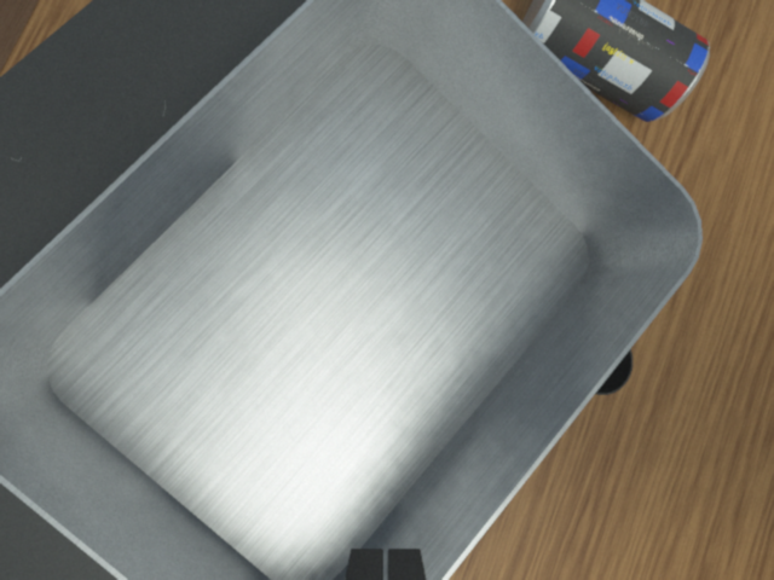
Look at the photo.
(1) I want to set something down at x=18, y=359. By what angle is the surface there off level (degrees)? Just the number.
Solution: 90
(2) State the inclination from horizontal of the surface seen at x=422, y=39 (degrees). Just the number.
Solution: 90
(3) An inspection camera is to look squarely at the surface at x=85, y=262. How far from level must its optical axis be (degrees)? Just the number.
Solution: 0
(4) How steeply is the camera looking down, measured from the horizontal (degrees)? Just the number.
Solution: 79
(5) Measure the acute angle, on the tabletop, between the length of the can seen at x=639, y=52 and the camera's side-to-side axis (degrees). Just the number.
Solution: 25
